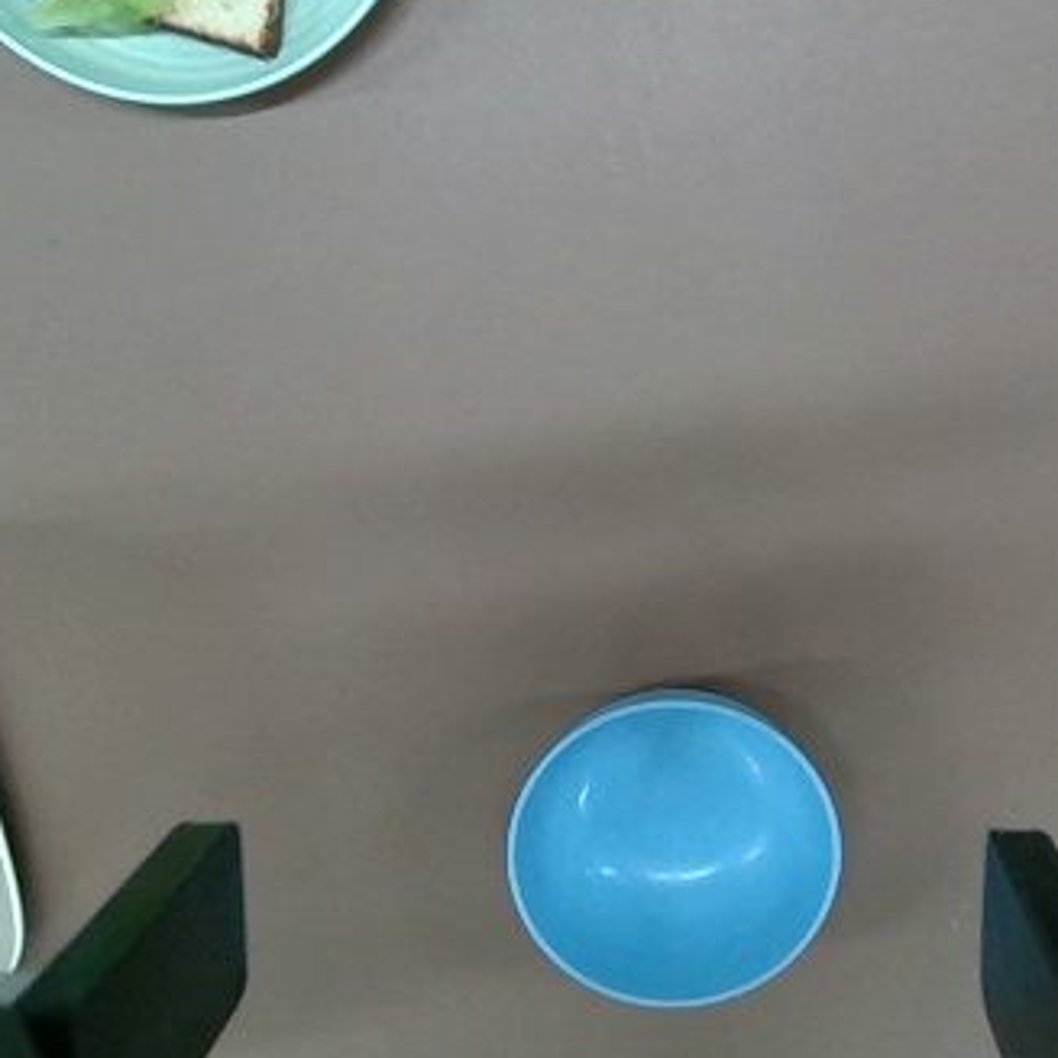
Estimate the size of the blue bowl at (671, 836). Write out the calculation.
True span ~ 13.0 cm
Edge pixels: (560, 968), (789, 739)
Span in the image = sqrt((789 - 560)**2 + (968 - 739)**2) = 324 px
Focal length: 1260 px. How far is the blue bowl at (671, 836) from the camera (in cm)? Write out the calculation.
Distance = focal length * true span / span in the image = 1260 * 13.0 / 324 = 50.6 cm
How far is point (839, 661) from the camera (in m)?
0.54
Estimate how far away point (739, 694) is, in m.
0.55
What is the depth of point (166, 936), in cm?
12.9
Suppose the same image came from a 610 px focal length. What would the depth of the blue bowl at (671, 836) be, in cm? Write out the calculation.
Distance = focal length * true span / span in the image = 610 * 13.0 / 324 = 24.5 cm
